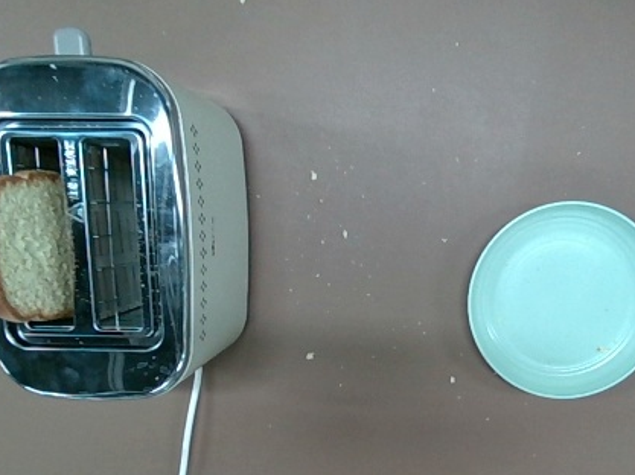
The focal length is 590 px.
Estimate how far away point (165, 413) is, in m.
0.634
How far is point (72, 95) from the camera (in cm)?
39.9
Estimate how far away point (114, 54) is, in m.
0.569
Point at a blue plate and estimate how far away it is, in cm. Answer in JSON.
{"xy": [567, 300], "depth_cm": 59.4}
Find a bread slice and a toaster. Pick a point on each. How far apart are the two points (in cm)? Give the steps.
Bread slice: at (19, 223), depth ≈ 39.5 cm
Toaster: at (146, 156), depth ≈ 41.1 cm
Difference in the image plane ≈ 9.4 cm
Depth difference = 41.1 − 39.5 = 1.6 cm
Straight-line distance = √(difference in the image plane² + depth difference²) = √(9.4² + 1.6²) = 9.5 cm
